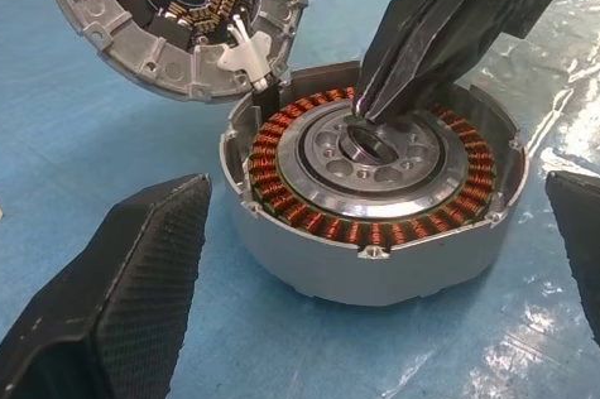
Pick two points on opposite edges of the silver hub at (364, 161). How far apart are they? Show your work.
Actual span ~ 5.6 cm
Edge pixels: (280, 150), (465, 175)
Span in pixels = sqrt((465 - 280)**2 + (175 - 150)**2) = 187 px
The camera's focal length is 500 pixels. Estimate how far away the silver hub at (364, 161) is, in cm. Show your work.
Distance = focal length * actual span / span in pixels = 500 * 5.6 / 187 = 15.0 cm
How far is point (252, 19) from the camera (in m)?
0.178
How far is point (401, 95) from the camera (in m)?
0.145
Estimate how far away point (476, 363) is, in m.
0.131
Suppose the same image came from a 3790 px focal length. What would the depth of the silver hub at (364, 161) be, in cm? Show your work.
Distance = focal length * actual span / span in pixels = 3790 * 5.6 / 187 = 113.5 cm
